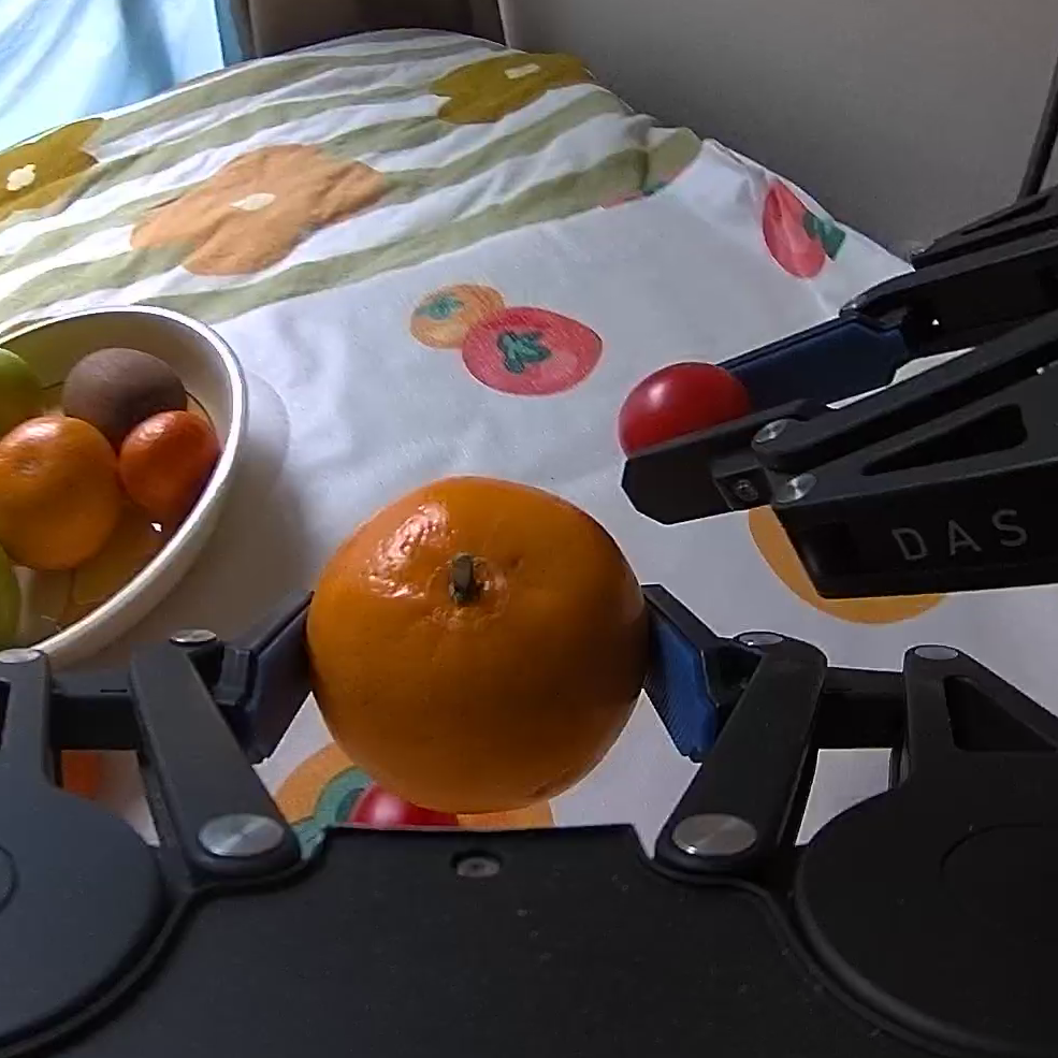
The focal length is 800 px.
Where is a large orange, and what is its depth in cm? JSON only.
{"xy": [476, 643], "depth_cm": 11.3}
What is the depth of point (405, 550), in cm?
12.4
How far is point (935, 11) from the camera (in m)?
0.65
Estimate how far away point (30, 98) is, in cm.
130.3
